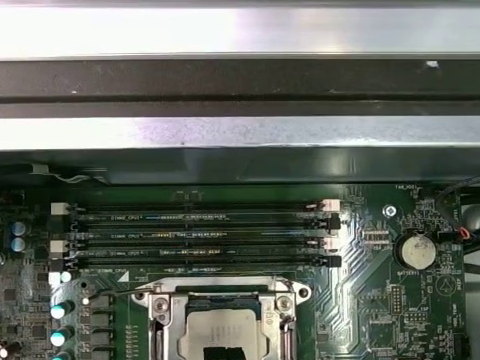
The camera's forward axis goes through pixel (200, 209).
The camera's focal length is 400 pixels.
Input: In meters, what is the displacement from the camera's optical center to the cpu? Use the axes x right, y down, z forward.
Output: (0.010, 0.069, 0.219)
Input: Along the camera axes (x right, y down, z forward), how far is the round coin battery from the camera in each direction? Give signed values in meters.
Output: (0.123, 0.024, 0.225)
